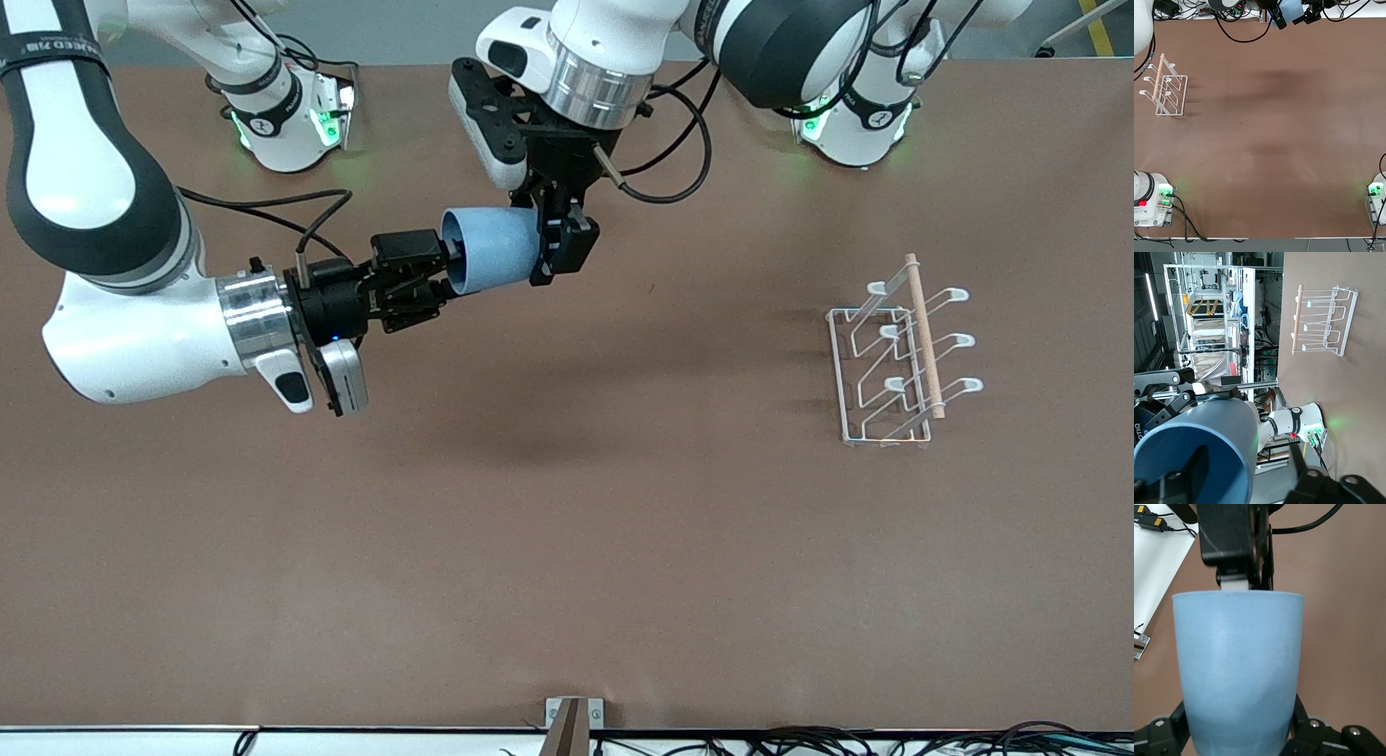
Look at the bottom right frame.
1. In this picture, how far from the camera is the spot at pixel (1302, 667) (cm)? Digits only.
58.6
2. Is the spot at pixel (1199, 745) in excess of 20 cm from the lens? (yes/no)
no
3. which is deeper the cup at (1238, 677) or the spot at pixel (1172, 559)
spot at pixel (1172, 559)
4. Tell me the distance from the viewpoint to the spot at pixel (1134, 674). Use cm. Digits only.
63.9
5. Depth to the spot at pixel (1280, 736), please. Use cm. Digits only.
11.7
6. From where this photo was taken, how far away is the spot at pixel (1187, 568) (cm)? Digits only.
72.4
